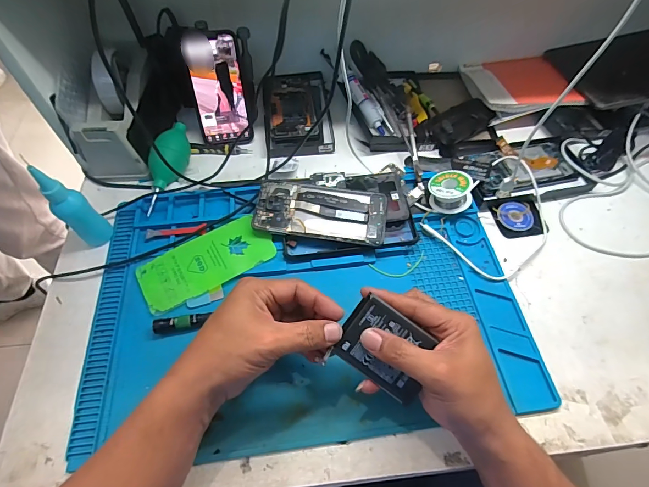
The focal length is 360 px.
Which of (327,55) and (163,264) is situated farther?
(327,55)

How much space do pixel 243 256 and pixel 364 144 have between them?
265mm

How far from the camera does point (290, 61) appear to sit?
23.98 inches

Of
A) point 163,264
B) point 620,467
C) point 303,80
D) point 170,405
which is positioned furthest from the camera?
point 620,467

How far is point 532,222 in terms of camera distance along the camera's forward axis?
0.48 metres

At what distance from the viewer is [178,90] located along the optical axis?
56.0 cm

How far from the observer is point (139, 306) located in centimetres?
40.9

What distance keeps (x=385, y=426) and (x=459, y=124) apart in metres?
0.46

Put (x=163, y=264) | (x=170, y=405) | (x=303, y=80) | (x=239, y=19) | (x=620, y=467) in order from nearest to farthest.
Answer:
(x=170, y=405)
(x=163, y=264)
(x=239, y=19)
(x=303, y=80)
(x=620, y=467)

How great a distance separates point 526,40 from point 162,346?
75.0 centimetres

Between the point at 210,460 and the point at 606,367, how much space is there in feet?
1.39

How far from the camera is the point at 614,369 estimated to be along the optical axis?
15.49 inches

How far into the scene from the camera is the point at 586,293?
44.2 cm

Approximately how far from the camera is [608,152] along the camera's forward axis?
1.805ft

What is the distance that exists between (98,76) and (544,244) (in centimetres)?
63.0

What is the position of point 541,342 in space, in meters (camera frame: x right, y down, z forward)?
(0.242, 0.111, 0.404)

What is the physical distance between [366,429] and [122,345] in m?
0.27

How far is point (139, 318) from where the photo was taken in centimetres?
40.2

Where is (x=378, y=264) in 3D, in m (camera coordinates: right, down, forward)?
(0.067, 0.026, 0.450)

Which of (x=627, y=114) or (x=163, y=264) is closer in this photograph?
(x=163, y=264)

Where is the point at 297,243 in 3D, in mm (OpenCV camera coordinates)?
(-34, 0, 452)

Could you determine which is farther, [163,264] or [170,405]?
[163,264]

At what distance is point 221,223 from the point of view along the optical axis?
18.57 inches
